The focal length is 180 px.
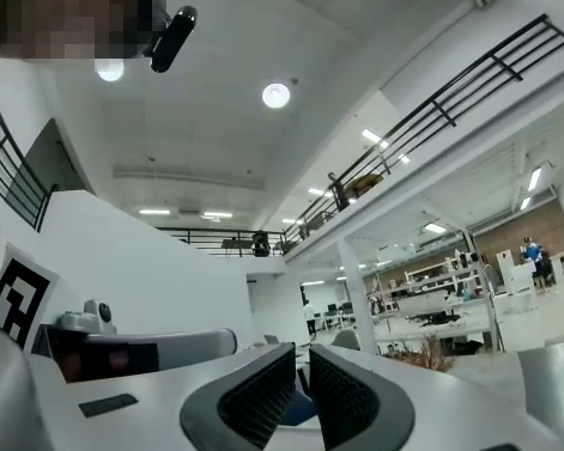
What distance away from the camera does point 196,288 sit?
270.6 centimetres

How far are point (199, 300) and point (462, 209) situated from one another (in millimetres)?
5839

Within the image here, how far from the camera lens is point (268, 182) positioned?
6755 mm

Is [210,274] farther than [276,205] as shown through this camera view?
No

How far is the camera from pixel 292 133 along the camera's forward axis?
5.197 meters

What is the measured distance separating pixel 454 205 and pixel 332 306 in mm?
6042

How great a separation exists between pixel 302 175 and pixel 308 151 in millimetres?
739

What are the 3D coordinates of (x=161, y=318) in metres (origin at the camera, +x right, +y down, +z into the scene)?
(-1.837, 1.297, 2.226)

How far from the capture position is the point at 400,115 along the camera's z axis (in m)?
2.708

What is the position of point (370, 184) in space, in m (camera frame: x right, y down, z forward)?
(1.801, -0.890, 3.499)

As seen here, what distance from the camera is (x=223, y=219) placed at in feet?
27.128

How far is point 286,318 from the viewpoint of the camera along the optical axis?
542.4 centimetres

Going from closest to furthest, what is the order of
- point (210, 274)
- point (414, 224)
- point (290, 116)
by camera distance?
point (210, 274), point (414, 224), point (290, 116)

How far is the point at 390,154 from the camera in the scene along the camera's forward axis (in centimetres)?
273.8

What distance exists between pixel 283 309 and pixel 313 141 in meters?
5.088

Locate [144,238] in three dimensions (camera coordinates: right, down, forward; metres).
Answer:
(-2.268, 0.138, 2.658)

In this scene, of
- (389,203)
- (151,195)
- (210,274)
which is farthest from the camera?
(151,195)

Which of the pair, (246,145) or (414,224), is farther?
(246,145)

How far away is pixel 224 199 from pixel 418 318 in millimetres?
8377

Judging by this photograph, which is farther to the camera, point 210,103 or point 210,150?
point 210,150

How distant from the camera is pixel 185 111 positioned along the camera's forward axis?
166.69 inches

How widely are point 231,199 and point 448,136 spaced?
273.91 inches

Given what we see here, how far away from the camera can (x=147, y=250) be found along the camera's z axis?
2600mm
